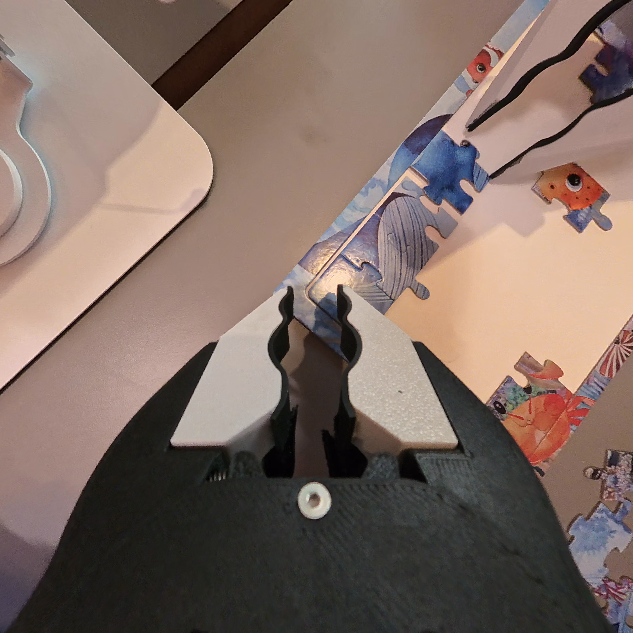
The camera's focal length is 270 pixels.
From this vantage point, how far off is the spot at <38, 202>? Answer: Estimated at 14.4 centimetres.
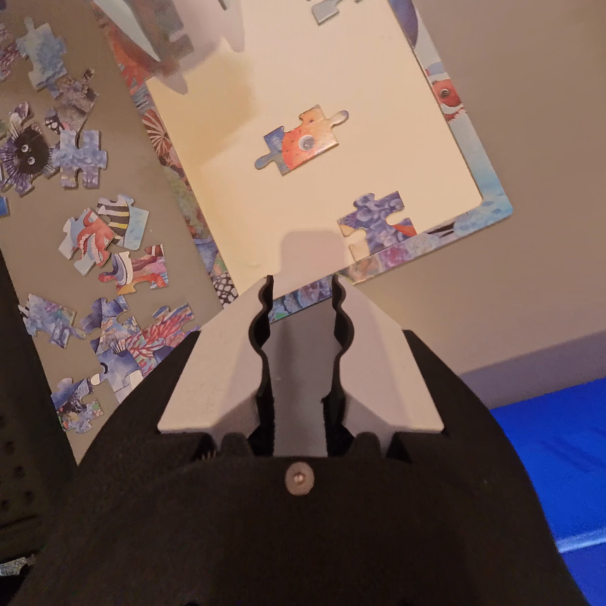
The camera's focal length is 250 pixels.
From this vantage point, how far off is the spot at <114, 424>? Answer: Estimated at 6.2 centimetres.
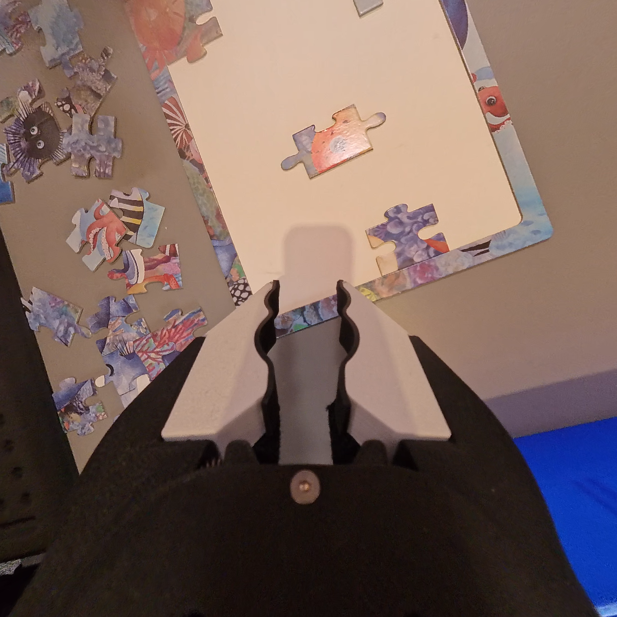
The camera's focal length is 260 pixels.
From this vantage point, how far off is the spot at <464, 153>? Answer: Estimated at 17.1 centimetres.
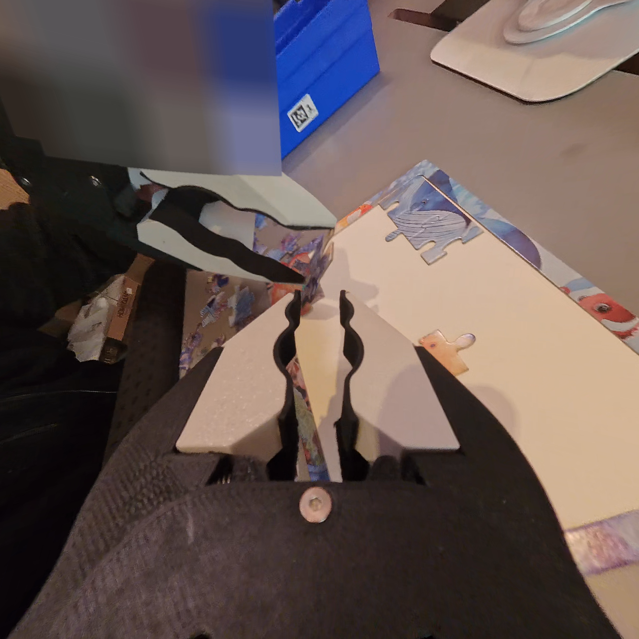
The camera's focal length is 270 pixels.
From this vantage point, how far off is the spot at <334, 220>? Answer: Estimated at 14.0 centimetres.
